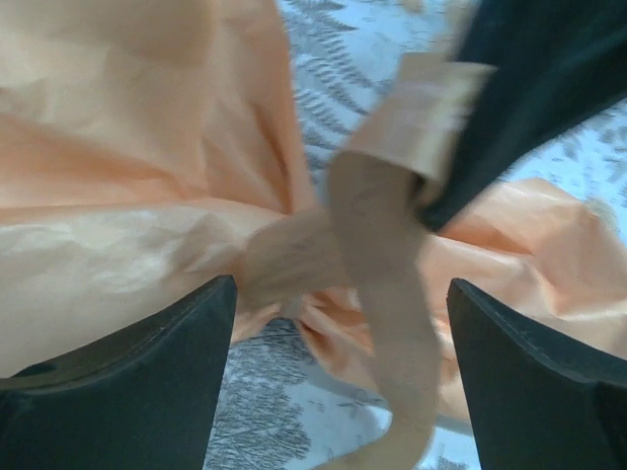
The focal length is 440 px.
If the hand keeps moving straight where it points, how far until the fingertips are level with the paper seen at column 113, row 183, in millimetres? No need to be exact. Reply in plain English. The paper seen at column 113, row 183 lies ahead of the gripper tips, along the gripper axis, by 36 millimeters.
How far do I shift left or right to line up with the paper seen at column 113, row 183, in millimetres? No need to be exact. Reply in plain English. Relative to the jaws, the side-to-side position of the paper seen at column 113, row 183 is 87 millimeters left.
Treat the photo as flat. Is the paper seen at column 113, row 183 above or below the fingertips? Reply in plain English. In the photo, the paper seen at column 113, row 183 is above the fingertips.
